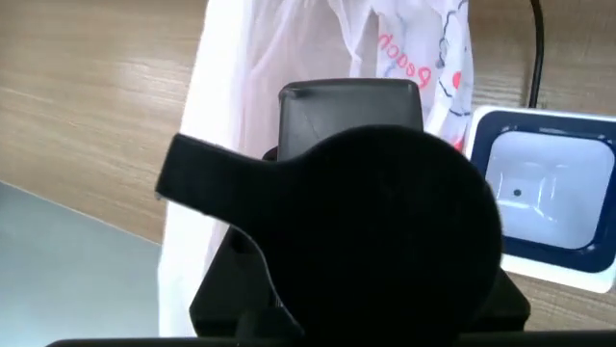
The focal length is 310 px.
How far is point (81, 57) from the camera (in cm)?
44.7
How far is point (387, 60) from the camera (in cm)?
29.7
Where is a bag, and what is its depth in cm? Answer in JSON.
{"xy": [279, 66], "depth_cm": 30.3}
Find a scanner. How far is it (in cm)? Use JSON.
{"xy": [541, 193], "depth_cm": 19.7}
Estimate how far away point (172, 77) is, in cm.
38.6
